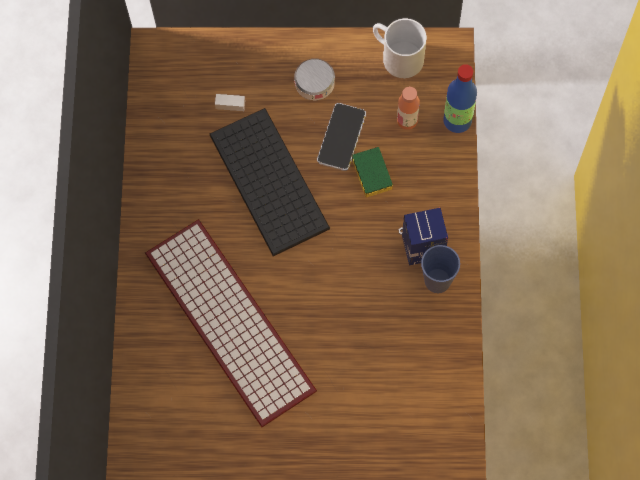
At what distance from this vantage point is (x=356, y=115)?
3.23m

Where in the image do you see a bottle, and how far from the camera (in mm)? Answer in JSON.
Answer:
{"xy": [408, 108], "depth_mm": 3128}

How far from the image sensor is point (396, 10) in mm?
3802

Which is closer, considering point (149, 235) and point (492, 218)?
point (149, 235)

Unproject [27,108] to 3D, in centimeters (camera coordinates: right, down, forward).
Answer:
(-79.9, -35.9, 420.6)

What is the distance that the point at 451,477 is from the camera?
297.3 centimetres

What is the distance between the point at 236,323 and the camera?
10.064 feet

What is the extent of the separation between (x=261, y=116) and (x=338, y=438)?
2.291 feet

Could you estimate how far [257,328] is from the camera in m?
3.07

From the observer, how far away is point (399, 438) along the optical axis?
300.1 cm

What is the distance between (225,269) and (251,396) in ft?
0.88

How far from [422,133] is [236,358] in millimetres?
618

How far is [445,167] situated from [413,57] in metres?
0.24

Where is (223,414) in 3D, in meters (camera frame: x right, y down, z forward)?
(-0.189, 0.342, 3.023)

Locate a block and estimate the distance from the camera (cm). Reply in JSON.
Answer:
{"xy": [230, 102], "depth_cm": 322.3}

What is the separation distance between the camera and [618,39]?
4.25m

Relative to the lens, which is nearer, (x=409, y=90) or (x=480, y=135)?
(x=409, y=90)

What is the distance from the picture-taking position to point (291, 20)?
151.83 inches

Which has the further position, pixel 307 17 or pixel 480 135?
pixel 480 135
